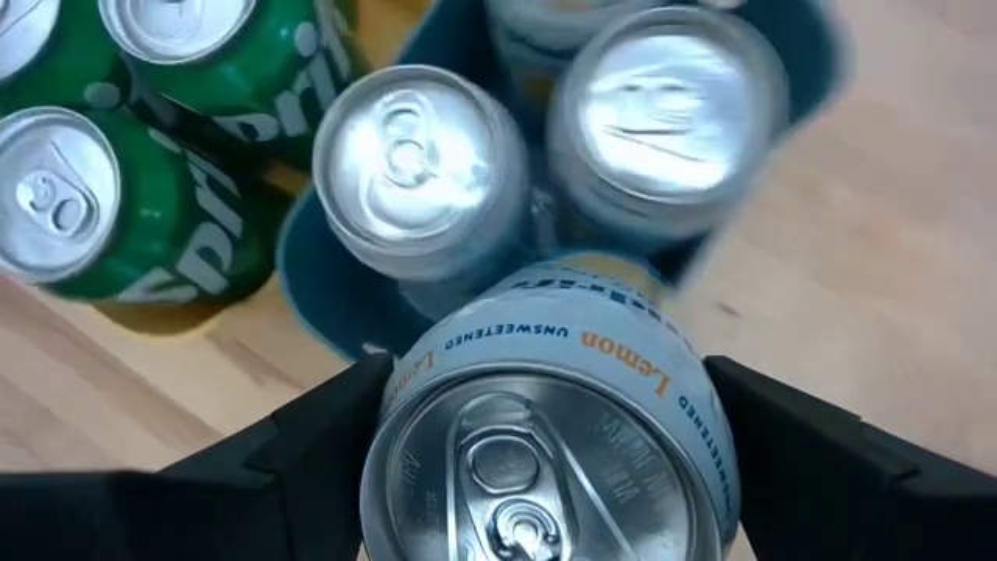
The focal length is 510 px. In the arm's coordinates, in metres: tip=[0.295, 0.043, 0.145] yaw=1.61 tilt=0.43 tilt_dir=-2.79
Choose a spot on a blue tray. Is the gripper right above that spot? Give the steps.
Blue tray: pixel (354, 312)
Spot straight below the gripper: (547, 370)
Error right in the image ≈ -0.084 m
Error up in the image ≈ 0.012 m
Image right, in the arm's axes = (cos(yaw), sin(yaw)) = (cos(1.61), sin(1.61)) = (-0.039, 0.999)
Image up, in the arm's axes = (-sin(yaw), cos(yaw)) = (-0.999, -0.039)
Move = error right × image right + error up × image up = -0.084 × (-0.039, 0.999) + 0.012 × (-0.999, -0.039) = (-0.009, -0.084) m
Goal = tip + move = (0.295, 0.043) + (-0.009, -0.084) = (0.286, -0.041) m
Distance to move = √((-0.009)² + (-0.084)²) = 0.084 m
Lined up (within 0.02 m)? 0.084 ≥ 0.02, so no
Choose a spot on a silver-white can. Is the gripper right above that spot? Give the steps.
Silver-white can: pixel (541, 30)
Spot straight below the gripper: (547, 370)
Error right in the image ≈ -0.004 m
Error up in the image ≈ 0.102 m
Image right, in the arm's axes = (cos(yaw), sin(yaw)) = (cos(1.61), sin(1.61)) = (-0.039, 0.999)
Image up, in the arm's axes = (-sin(yaw), cos(yaw)) = (-0.999, -0.039)
Move = error right × image right + error up × image up = -0.004 × (-0.039, 0.999) + 0.102 × (-0.999, -0.039) = (-0.102, -0.008) m
Goal = tip + move = (0.295, 0.043) + (-0.102, -0.008) = (0.193, 0.035) m
Distance to move = √((-0.102)² + (-0.008)²) = 0.102 m
Lined up (within 0.02 m)? 0.102 ≥ 0.02, so no
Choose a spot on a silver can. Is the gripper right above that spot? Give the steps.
Silver can: pixel (665, 123)
Spot straight below the gripper: (547, 370)
Error right in the image ≈ 0.031 m
Error up in the image ≈ 0.064 m
Image right, in the arm's axes = (cos(yaw), sin(yaw)) = (cos(1.61), sin(1.61)) = (-0.039, 0.999)
Image up, in the arm's axes = (-sin(yaw), cos(yaw)) = (-0.999, -0.039)
Move = error right × image right + error up × image up = 0.031 × (-0.039, 0.999) + 0.064 × (-0.999, -0.039) = (-0.065, 0.028) m
Goal = tip + move = (0.295, 0.043) + (-0.065, 0.028) = (0.230, 0.071) m
Distance to move = √((-0.065)² + 0.028²) = 0.071 m
Lined up (within 0.02 m)? 0.071 ≥ 0.02, so no
